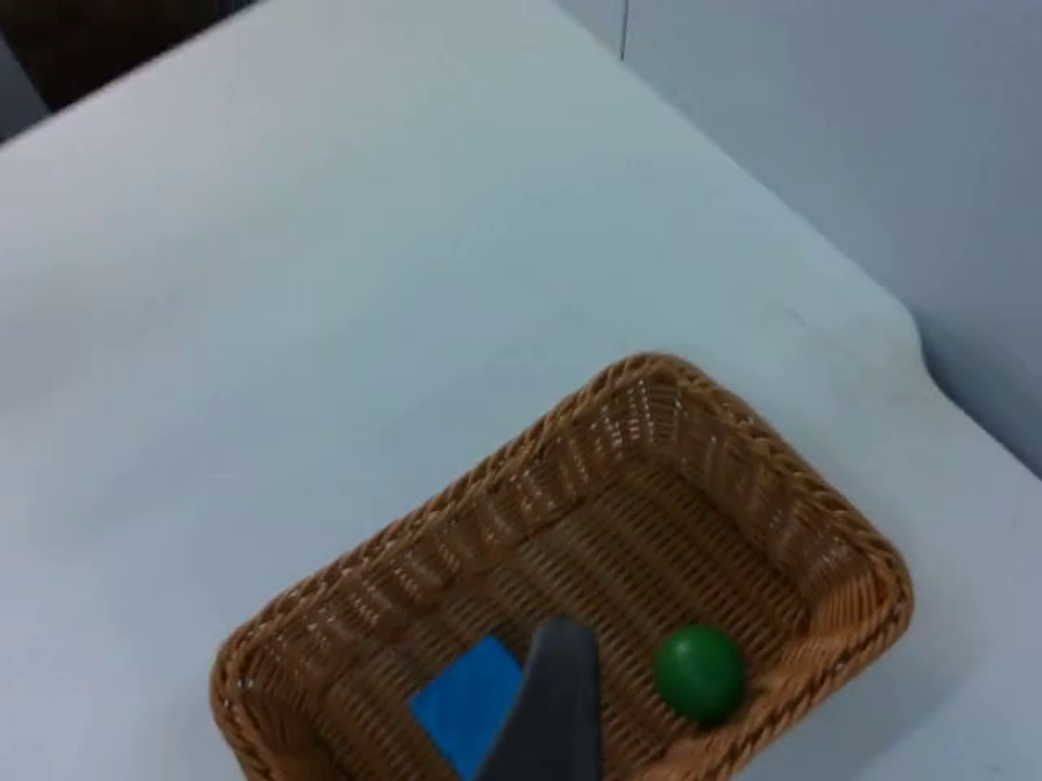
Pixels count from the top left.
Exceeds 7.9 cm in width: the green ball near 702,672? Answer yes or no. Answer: No.
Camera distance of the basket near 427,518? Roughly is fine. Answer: Somewhere near 49 cm.
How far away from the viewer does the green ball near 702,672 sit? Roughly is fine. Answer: Its depth is about 46 cm.
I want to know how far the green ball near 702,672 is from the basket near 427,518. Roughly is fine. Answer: Estimated: 15 cm.
